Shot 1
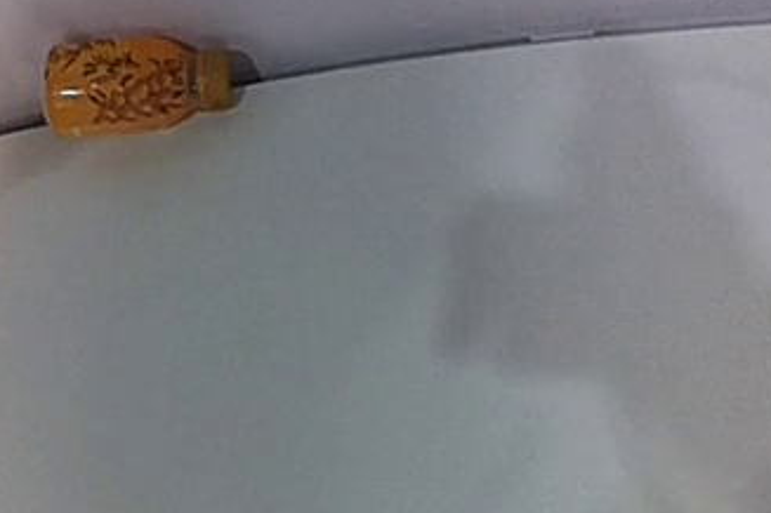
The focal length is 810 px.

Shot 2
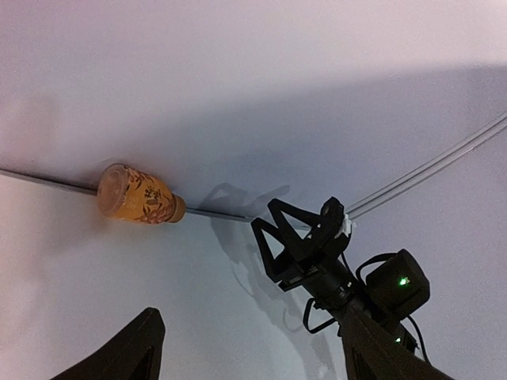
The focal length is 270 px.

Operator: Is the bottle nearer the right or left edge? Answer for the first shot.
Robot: Left.
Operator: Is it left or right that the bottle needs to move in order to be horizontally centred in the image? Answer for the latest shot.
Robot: Right.
